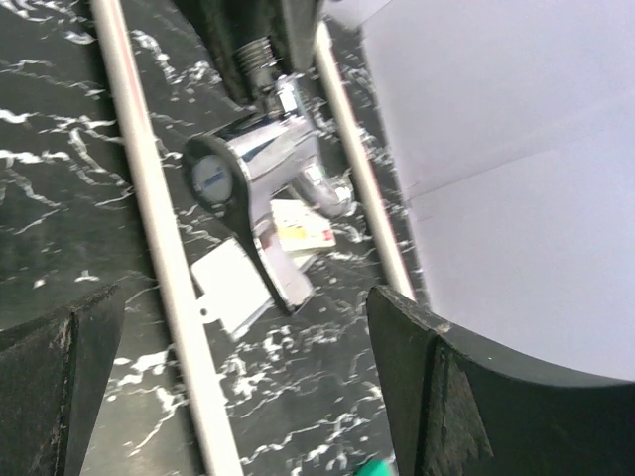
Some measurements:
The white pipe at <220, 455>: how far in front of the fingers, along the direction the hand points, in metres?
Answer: About 0.006 metres
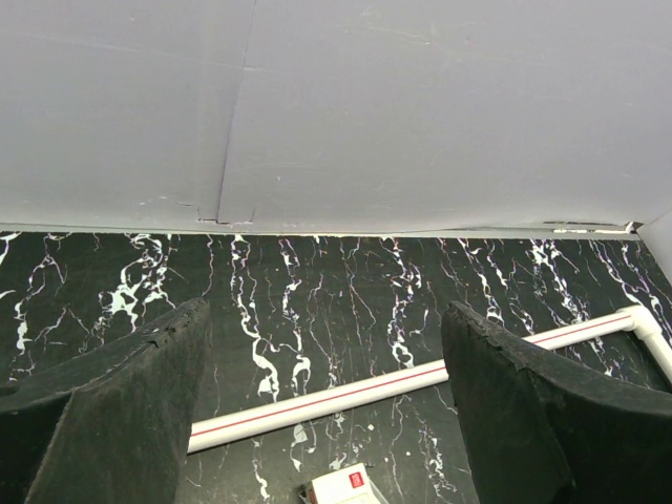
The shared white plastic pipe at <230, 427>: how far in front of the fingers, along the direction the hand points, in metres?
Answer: About 0.070 metres
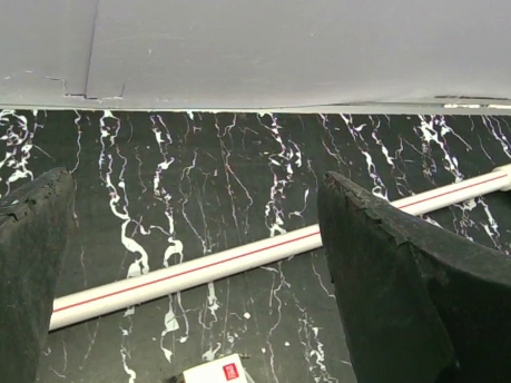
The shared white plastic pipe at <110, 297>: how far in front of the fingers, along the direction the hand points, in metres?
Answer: About 0.079 metres
